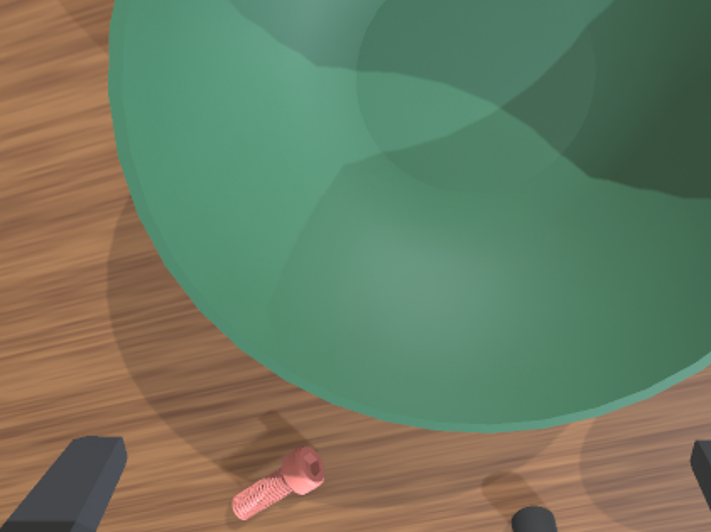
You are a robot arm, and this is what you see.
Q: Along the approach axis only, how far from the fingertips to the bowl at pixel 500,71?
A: 13 cm from the fingertips.
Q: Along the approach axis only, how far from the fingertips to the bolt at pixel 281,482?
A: 11 cm from the fingertips.
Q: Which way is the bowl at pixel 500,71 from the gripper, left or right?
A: From what I can see, right.
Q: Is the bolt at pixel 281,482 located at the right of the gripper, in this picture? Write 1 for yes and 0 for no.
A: 0
